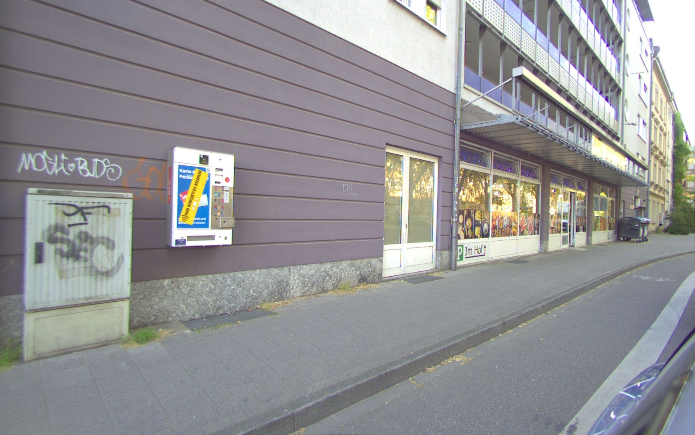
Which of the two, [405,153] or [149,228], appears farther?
[405,153]

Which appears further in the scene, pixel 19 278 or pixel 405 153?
pixel 405 153

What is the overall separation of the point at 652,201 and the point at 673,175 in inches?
705

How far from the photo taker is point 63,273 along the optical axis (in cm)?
310

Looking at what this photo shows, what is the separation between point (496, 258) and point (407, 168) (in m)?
4.51

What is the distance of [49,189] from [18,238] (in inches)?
21.5

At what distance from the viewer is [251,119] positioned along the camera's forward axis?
4.70 meters

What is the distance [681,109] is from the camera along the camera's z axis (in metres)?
43.9

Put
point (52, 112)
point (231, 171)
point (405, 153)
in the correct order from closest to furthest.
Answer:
point (52, 112)
point (231, 171)
point (405, 153)

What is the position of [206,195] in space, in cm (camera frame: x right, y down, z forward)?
(-152, -19, 401)

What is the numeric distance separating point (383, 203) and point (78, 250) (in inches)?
180

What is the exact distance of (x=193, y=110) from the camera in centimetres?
415

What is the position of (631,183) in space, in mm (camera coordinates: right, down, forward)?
(16716, -1657, 20793)

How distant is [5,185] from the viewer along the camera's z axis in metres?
3.08

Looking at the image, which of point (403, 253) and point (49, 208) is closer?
point (49, 208)

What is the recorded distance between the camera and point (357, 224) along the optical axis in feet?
19.9

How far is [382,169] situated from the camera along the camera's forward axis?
6443mm

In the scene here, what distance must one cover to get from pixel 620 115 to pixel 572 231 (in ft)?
36.3

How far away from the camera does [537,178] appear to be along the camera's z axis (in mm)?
12178

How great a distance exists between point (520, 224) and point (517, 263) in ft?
6.61

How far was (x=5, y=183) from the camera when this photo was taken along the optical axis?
3.08 metres

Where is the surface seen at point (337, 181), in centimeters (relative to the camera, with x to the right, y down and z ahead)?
(-9, -49, 574)

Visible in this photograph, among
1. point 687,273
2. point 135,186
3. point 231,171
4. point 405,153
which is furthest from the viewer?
point 687,273
